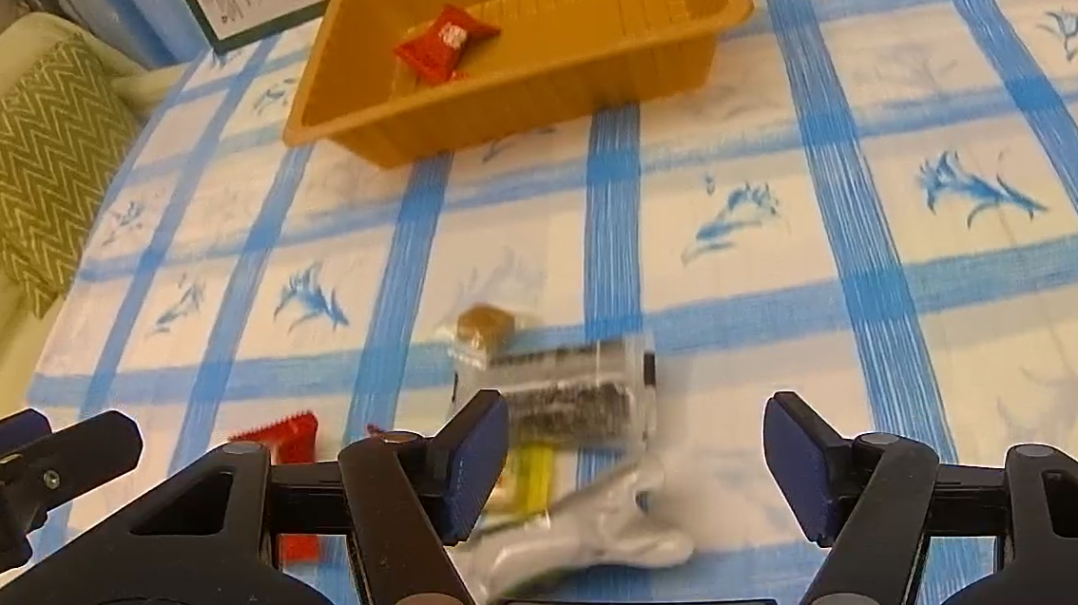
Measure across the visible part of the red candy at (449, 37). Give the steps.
True span: about 5.5 cm
Opposite edges: (414, 71), (473, 16)
Span in pixels = sqrt((473 - 414)^2 + (71 - 16)^2) = 81 px
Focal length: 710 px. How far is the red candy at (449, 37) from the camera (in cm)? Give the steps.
Depth = focal length * true span / span in pixels = 710 * 5.5 / 81 = 48.2 cm
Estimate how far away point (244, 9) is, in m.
0.594
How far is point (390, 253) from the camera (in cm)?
37.7
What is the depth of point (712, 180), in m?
0.355
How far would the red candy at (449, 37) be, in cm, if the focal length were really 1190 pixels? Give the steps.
Depth = focal length * true span / span in pixels = 1190 * 5.5 / 81 = 80.8 cm
